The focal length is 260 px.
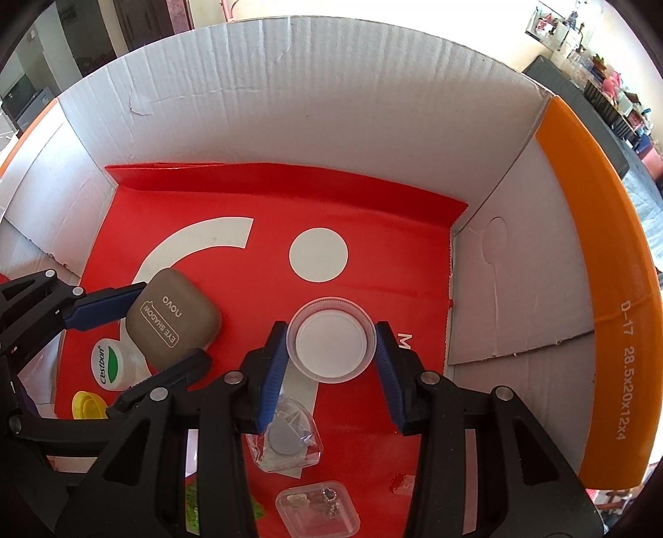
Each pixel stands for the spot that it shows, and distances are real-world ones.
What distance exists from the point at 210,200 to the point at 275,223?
0.049m

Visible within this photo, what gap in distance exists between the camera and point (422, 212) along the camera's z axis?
139 millimetres

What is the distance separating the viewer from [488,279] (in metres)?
0.104

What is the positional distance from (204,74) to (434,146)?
11.0cm

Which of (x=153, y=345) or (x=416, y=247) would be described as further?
(x=416, y=247)

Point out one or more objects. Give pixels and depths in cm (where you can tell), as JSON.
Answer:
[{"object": "white cardboard box", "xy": [332, 104], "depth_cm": 9.3}, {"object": "small clear square case", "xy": [317, 511]}, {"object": "white lid", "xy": [332, 344], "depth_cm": 11.6}]

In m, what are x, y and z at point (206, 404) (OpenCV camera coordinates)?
(-0.036, 0.041, 0.060)

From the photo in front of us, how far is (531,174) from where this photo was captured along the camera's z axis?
7.5cm

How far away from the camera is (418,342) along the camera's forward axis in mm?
122

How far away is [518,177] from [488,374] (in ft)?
0.286

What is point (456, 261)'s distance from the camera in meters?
0.137

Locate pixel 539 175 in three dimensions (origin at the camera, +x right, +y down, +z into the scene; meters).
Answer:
(0.081, -0.034, 0.070)

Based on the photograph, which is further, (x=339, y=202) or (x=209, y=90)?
(x=339, y=202)

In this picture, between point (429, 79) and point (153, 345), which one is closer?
point (429, 79)

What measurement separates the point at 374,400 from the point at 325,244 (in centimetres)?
8.7

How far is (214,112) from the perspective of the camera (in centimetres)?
10.1

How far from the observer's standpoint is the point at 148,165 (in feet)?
0.427

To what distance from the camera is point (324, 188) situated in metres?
0.138
